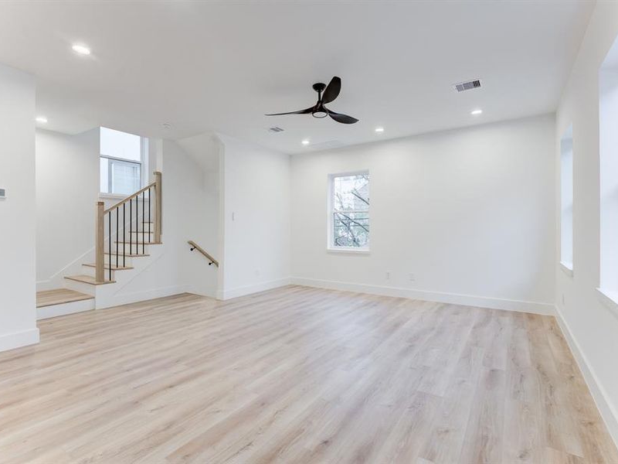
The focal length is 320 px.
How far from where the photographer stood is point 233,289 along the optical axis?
5412 mm

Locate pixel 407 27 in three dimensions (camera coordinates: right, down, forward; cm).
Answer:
(75, -156, 242)

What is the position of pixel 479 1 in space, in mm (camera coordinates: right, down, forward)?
(1154, -1562, 2133)

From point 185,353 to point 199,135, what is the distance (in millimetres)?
3672

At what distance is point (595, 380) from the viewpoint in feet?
7.05

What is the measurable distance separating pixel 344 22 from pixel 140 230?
5591 mm

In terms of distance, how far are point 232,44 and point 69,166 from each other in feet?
14.0

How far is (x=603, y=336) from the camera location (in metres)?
2.02

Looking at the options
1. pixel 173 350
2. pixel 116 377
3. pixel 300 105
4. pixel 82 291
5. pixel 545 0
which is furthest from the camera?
pixel 82 291

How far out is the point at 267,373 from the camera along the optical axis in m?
2.59

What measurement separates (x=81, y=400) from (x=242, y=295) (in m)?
3.39

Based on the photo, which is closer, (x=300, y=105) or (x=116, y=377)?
(x=116, y=377)

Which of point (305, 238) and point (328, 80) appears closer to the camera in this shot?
point (328, 80)

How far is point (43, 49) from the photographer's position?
2791 millimetres

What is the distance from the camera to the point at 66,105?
4029mm

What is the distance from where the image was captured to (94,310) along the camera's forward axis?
4.60 metres

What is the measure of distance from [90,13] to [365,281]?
4954 mm

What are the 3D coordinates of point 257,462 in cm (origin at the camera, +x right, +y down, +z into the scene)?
(-25, 114, 157)

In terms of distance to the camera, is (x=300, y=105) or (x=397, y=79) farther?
(x=300, y=105)

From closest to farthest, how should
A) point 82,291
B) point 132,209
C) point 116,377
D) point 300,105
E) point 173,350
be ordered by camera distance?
point 116,377 → point 173,350 → point 300,105 → point 82,291 → point 132,209

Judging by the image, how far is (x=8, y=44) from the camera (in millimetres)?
2725

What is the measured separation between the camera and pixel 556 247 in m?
4.04

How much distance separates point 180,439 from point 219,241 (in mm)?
3780
